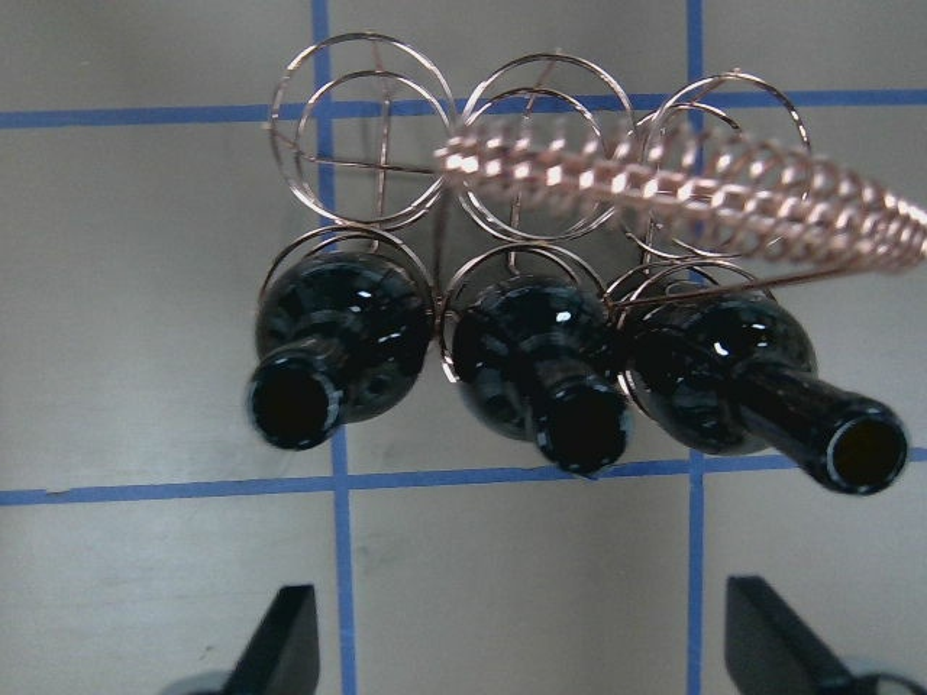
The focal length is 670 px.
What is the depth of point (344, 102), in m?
0.424
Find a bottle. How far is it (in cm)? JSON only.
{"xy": [342, 332], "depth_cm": 21.4}
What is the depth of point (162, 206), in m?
0.426
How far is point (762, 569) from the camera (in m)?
0.465
